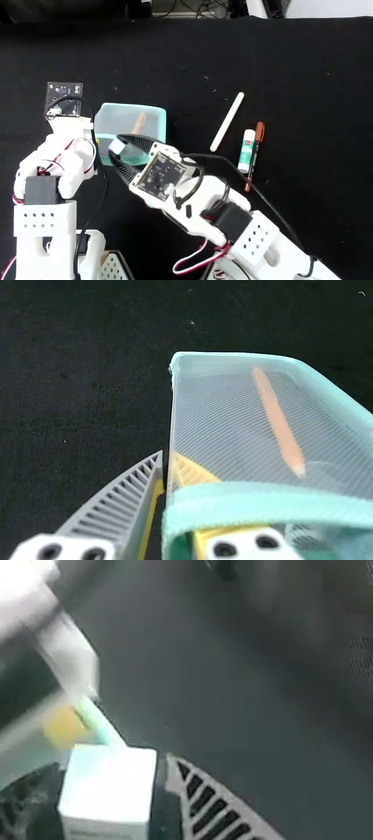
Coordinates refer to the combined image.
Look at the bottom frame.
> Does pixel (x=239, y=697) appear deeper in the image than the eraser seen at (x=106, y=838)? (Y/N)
Y
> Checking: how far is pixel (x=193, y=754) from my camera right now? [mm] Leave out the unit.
397
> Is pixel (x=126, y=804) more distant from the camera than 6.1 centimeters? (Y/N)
Y
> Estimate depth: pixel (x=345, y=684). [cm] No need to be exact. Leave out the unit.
52
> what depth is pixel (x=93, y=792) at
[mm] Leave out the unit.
124
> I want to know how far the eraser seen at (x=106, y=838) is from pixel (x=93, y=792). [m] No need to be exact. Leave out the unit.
0.01
